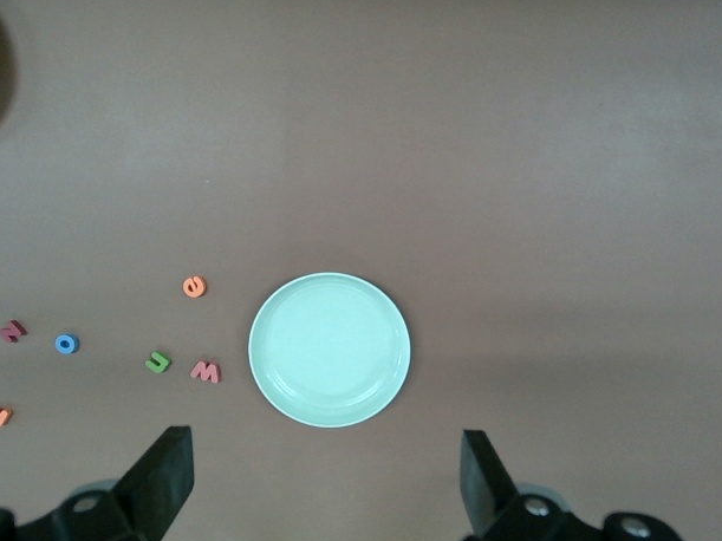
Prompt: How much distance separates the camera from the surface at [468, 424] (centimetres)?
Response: That's 59.9 cm.

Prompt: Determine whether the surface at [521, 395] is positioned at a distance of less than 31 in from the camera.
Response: Yes

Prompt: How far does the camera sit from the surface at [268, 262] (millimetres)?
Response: It's about 571 mm away.

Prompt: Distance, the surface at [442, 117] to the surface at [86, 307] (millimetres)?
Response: 505 mm

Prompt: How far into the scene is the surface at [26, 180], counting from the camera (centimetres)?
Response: Depth: 55.8 cm.

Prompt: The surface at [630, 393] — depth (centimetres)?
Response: 59.1 cm from the camera.

